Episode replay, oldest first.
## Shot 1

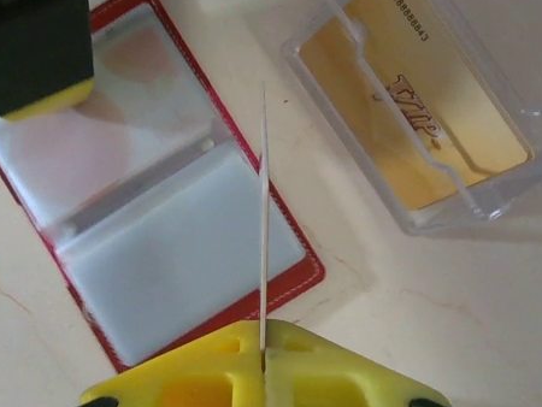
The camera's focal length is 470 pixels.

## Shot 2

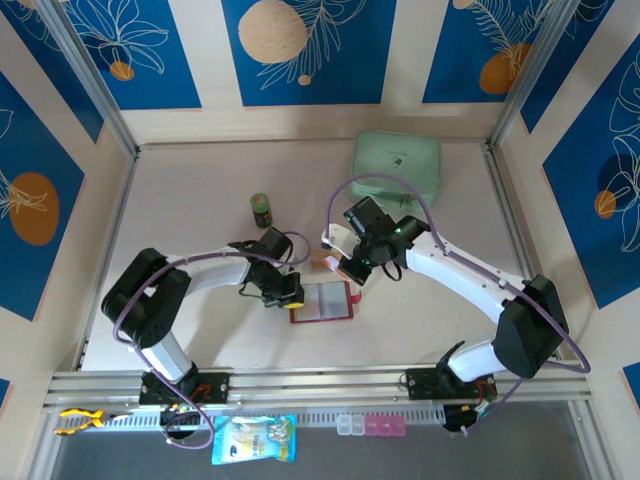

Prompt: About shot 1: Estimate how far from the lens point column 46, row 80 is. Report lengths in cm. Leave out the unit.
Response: 16.0

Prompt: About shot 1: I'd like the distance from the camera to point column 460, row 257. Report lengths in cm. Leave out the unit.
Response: 21.8

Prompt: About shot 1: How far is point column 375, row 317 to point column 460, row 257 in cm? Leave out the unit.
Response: 4.7

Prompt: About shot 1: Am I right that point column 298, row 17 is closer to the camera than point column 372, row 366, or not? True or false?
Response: False.

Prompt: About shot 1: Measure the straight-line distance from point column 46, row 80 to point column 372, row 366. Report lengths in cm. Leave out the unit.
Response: 14.4

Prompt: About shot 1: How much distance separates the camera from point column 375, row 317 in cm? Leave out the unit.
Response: 21.9

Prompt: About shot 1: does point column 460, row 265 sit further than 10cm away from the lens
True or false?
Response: True.

